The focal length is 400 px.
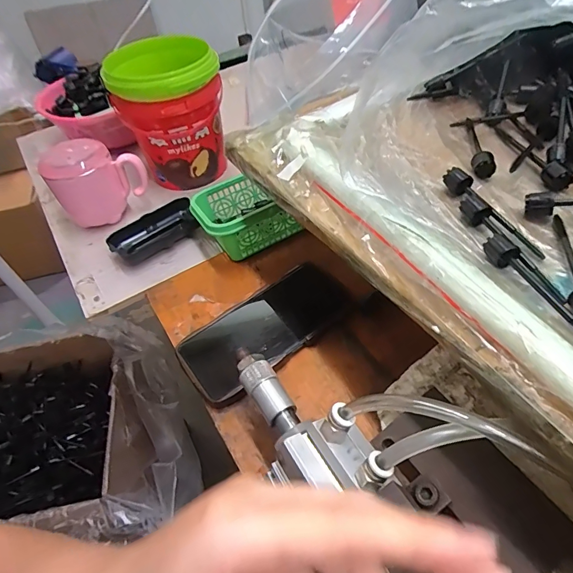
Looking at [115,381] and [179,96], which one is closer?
[179,96]

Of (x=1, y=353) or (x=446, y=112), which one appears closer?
(x=446, y=112)

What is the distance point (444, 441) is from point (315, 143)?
9.34 inches

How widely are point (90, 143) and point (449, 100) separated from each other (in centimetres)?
40.2

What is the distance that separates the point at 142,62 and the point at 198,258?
28.1 centimetres

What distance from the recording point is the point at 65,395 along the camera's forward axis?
78.1cm

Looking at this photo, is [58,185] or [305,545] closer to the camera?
[305,545]

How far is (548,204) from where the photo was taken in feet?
0.829

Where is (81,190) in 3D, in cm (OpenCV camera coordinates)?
(-24.2, -11.3, 48.0)

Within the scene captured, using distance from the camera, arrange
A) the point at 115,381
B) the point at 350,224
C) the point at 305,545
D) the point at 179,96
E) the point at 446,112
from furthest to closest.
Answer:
the point at 115,381, the point at 179,96, the point at 446,112, the point at 350,224, the point at 305,545

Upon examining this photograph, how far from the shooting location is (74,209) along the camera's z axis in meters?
0.503

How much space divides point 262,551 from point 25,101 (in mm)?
1631

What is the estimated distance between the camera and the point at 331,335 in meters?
0.377

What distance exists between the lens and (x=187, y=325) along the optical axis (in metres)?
0.410

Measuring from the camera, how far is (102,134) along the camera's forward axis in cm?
60.7

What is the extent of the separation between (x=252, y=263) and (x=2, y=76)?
1.445 meters

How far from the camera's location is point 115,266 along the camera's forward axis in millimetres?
478

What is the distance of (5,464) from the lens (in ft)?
2.189

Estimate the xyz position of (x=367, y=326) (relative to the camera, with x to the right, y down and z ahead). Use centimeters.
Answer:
(7.7, 3.8, 38.2)

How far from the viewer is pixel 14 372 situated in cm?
79.8

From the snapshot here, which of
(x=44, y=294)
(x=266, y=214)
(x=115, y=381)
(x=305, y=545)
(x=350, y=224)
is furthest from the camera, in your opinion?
(x=44, y=294)

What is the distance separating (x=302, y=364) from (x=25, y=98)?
4.825ft

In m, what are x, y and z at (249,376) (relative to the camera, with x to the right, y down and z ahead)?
(-0.025, 0.063, 0.284)
